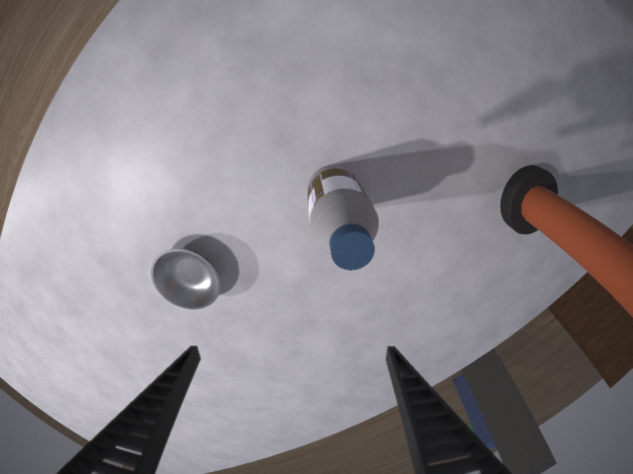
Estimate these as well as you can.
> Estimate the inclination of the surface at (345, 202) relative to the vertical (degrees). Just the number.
29
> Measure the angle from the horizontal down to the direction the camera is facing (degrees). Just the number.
62
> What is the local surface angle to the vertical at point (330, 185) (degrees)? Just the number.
0
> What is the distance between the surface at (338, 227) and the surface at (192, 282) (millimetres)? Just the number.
234
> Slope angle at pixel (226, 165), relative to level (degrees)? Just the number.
0
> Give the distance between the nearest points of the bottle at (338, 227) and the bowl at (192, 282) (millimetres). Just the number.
126
